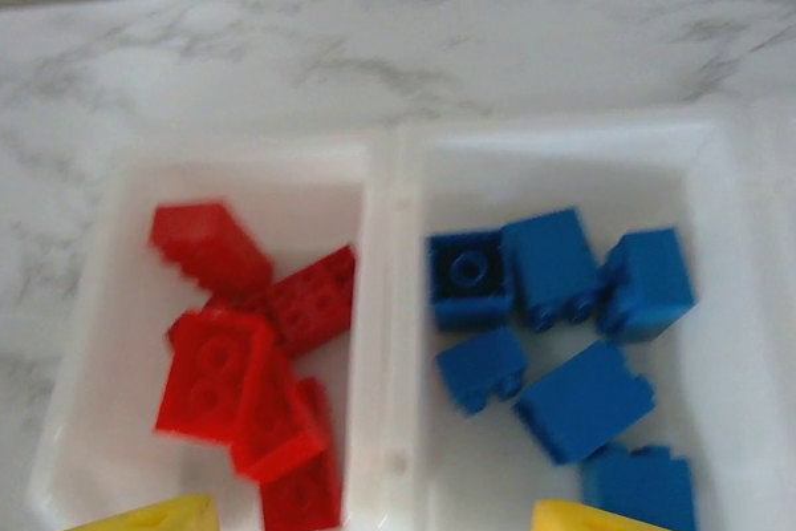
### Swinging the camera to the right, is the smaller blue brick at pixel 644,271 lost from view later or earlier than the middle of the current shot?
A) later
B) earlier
A) later

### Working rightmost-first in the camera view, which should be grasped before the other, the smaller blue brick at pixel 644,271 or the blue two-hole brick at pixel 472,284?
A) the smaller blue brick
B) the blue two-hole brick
A) the smaller blue brick

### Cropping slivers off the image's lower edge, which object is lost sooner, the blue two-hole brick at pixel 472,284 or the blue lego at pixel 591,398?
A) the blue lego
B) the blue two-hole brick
A) the blue lego

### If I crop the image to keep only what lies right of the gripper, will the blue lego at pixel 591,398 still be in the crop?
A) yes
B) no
A) yes

